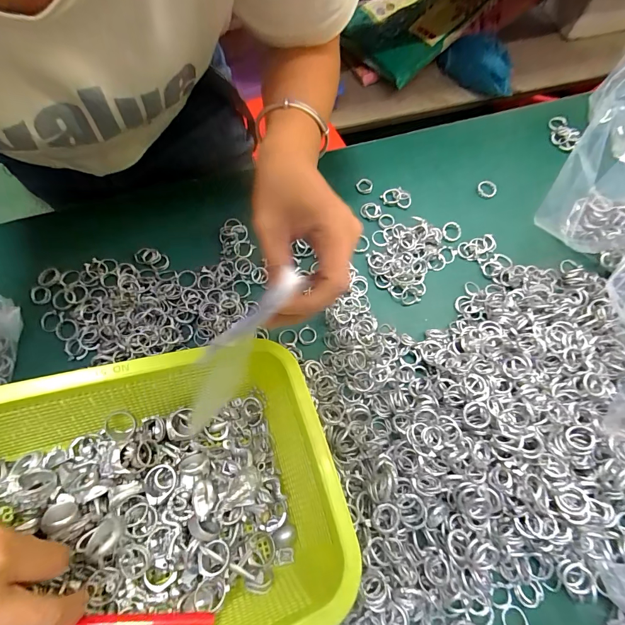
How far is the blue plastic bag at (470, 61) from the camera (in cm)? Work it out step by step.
Edge pixels: (437, 64), (511, 64)
Real span ~ 24.8 cm
Apparent span = 511 - 437 = 74 px
Focal length ~ 350 px
Depth = focal length * real span / apparent span = 350 * 24.8 / 74 = 117.3 cm
